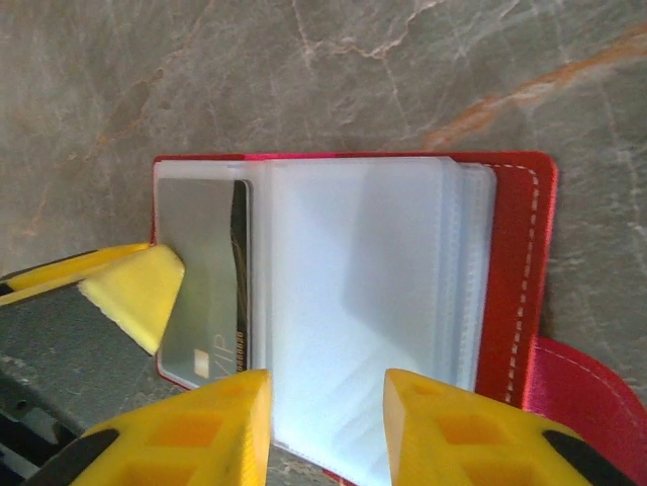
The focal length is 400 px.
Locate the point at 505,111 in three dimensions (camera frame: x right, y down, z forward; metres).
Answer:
(0.041, -0.029, 0.090)

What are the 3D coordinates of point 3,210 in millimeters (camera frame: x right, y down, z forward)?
(-289, -26, 349)

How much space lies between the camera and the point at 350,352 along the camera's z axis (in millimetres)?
114

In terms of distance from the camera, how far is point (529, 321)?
0.295ft

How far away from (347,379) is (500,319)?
0.047 meters

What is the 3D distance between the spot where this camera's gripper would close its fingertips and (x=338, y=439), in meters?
0.038

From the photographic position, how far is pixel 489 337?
0.311 ft

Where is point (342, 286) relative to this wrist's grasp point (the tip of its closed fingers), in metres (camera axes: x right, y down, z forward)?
(0.004, -0.022, 0.019)

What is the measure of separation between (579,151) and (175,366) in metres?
0.168

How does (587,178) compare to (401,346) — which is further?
(401,346)

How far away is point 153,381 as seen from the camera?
0.692 ft

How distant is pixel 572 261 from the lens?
0.085m

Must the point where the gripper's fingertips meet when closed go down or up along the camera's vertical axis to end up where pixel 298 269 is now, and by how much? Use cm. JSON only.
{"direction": "up", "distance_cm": 2.6}

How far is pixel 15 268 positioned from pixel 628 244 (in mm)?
435

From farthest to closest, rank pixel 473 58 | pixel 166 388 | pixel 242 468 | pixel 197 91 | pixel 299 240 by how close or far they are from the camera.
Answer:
1. pixel 166 388
2. pixel 197 91
3. pixel 299 240
4. pixel 473 58
5. pixel 242 468

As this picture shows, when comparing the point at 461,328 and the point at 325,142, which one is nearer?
the point at 461,328

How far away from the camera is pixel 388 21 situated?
104mm

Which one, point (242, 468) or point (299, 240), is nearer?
point (242, 468)

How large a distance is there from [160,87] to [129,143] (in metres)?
0.038

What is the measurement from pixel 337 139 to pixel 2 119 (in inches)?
13.27

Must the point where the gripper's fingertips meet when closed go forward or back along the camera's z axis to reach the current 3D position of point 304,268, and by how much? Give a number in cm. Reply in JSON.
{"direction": "forward", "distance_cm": 2.7}

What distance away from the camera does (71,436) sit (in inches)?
5.45

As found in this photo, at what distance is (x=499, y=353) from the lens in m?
0.094

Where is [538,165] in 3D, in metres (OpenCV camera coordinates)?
(0.046, -0.016, 0.086)

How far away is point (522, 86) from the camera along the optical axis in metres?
0.087

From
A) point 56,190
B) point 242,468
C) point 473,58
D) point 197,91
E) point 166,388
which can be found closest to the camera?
point 242,468

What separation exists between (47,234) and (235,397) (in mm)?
286
